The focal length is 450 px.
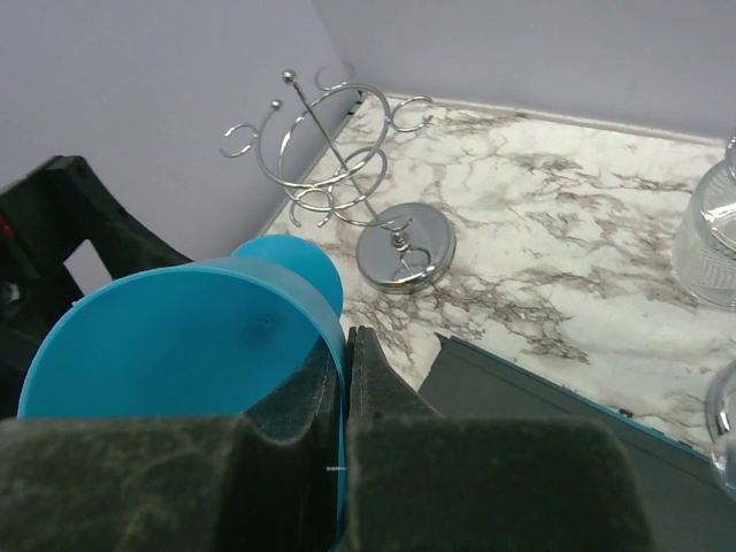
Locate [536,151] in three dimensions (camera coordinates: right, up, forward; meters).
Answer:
(0.242, 0.188, 0.659)

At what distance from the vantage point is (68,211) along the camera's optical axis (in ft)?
0.897

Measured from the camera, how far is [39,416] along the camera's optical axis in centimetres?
10.6

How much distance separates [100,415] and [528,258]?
538 millimetres

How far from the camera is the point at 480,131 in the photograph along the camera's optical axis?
0.720 metres

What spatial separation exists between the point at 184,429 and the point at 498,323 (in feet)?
1.798

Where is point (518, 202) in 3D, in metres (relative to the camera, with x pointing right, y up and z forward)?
(0.204, 0.106, 0.627)

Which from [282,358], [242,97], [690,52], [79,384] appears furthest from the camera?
[242,97]

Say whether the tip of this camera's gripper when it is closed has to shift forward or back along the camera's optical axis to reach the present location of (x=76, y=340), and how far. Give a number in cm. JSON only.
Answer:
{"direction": "back", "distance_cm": 3.8}

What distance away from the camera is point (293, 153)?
85.1 cm

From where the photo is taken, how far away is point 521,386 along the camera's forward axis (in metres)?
0.465

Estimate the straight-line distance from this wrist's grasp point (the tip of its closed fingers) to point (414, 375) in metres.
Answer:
0.429

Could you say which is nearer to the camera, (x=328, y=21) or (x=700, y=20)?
(x=700, y=20)

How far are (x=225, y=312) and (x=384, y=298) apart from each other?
18.98 inches

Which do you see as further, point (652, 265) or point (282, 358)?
point (652, 265)

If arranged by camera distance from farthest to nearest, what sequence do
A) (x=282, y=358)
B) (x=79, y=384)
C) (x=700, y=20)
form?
(x=700, y=20) > (x=282, y=358) > (x=79, y=384)

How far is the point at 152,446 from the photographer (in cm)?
3.3

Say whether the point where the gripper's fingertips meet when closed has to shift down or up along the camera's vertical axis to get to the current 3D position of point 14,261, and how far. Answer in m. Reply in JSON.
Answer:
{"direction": "up", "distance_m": 0.029}

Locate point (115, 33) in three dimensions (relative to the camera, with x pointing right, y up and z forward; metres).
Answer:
(-0.329, 0.316, 0.573)

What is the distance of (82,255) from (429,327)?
0.498 metres

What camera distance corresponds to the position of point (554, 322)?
0.528 metres

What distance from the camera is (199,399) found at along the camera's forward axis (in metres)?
0.157

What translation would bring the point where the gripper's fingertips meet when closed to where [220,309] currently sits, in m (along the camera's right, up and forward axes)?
(-0.046, 0.009, 0.006)

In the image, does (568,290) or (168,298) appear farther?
(568,290)

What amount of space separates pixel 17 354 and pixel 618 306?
0.539 metres

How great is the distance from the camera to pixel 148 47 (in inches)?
23.89

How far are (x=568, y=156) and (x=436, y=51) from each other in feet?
0.899
